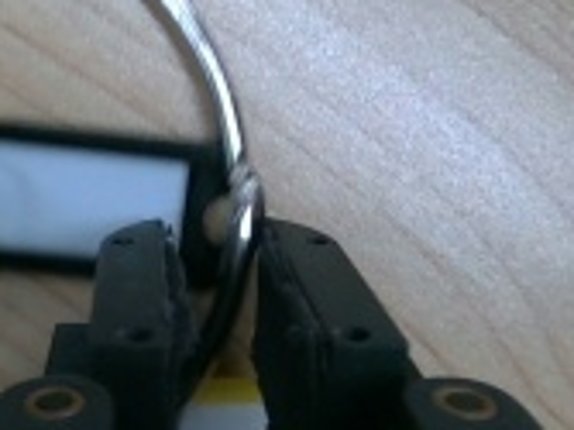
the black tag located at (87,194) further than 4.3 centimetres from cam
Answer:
yes
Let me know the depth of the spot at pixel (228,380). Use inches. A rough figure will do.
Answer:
Around 4 inches.
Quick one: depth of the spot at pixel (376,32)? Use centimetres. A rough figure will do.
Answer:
Around 12 centimetres.
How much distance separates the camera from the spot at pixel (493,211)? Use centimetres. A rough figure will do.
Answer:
I'd estimate 12 centimetres.
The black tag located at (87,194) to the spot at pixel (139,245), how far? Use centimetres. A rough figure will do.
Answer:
approx 2 centimetres
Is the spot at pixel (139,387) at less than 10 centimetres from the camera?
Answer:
yes
